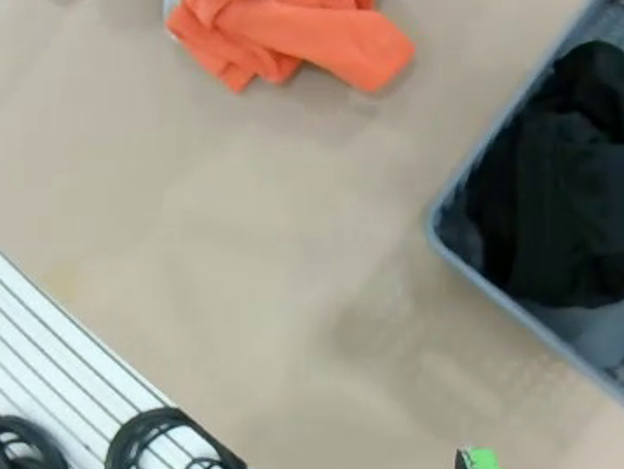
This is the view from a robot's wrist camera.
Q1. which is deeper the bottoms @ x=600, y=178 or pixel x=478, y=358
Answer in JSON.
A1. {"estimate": "pixel x=478, y=358"}

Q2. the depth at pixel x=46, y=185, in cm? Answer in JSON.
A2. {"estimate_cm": 59.1}

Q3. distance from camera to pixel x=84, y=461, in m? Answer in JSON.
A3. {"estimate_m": 0.735}

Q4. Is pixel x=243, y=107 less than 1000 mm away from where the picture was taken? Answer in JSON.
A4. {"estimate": true}

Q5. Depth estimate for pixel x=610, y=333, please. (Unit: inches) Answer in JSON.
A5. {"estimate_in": 19.8}

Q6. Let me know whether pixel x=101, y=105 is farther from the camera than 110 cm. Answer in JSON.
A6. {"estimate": false}

